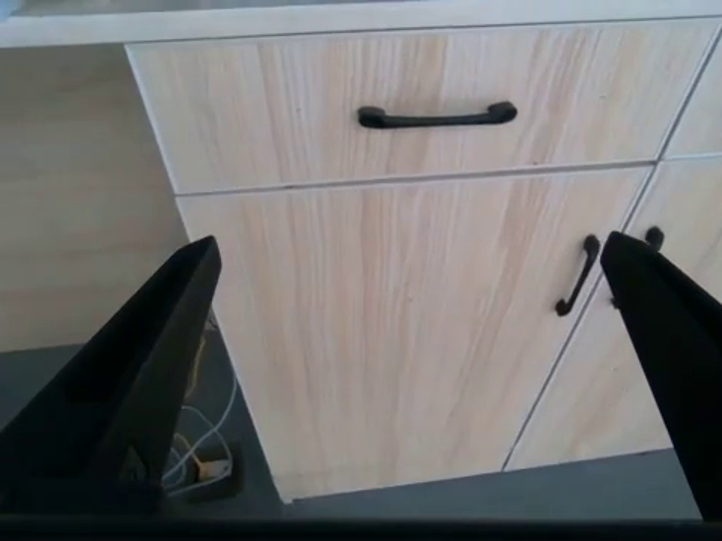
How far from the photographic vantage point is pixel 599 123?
1.380 ft

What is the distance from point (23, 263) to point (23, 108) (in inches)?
16.50

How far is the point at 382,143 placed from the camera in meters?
0.395

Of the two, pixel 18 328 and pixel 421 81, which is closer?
pixel 421 81

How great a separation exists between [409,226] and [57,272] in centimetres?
104.7

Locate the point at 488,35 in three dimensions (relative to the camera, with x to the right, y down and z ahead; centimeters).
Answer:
(8.9, -16.4, 34.0)

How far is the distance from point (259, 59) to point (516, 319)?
48.2 centimetres

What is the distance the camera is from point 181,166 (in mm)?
380

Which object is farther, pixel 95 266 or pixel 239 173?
pixel 95 266

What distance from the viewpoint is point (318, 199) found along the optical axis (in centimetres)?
42.9

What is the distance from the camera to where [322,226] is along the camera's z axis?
0.455 meters

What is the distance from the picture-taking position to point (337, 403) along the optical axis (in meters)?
0.766

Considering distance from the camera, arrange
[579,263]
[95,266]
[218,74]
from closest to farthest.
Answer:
[218,74]
[579,263]
[95,266]

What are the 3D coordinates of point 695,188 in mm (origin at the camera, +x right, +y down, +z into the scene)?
(366, -90, 525)

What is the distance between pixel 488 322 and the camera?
652 millimetres

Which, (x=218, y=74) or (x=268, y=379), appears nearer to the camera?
(x=218, y=74)

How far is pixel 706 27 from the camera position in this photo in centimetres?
36.9

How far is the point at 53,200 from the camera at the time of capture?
1.038m

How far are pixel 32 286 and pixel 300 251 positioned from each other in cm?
103.7

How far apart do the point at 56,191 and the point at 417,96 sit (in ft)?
3.057

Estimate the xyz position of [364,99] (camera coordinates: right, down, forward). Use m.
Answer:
(0.003, -0.125, 0.362)

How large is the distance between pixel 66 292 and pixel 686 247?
1.307 metres

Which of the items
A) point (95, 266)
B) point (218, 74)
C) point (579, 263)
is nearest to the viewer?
point (218, 74)
